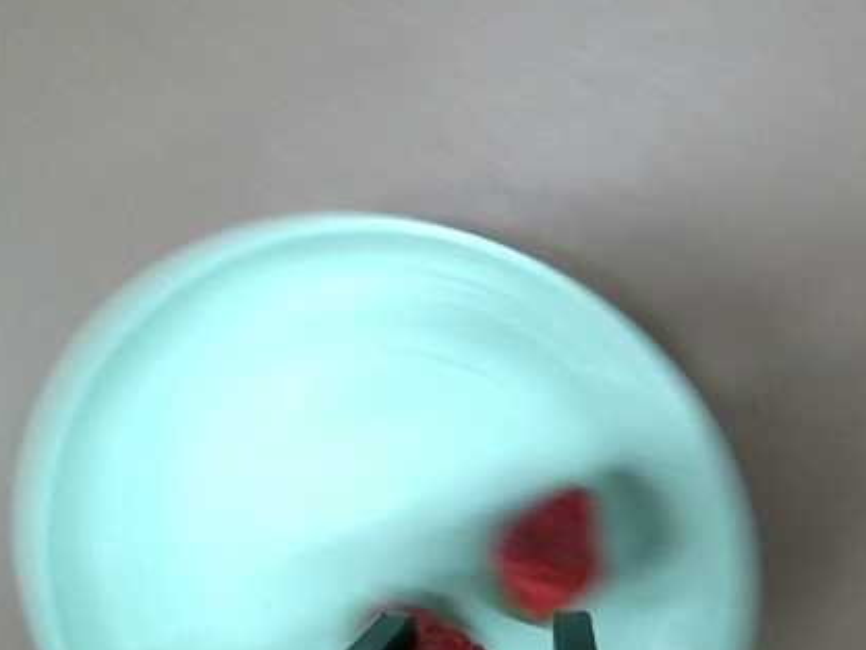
Operator: To grasp the strawberry at (545, 555), what opening width is needed in centimeters? No need to be exact. Number only.
Robot: 3
Operator: Find the depth of the plate. (in centimeters) No need to be exact. Number only.
Robot: 23
Operator: Give an estimate of the distance between the strawberry at (545, 555) and the plate at (293, 435). (in centimeters) No need to be exact. Number only.
Robot: 8
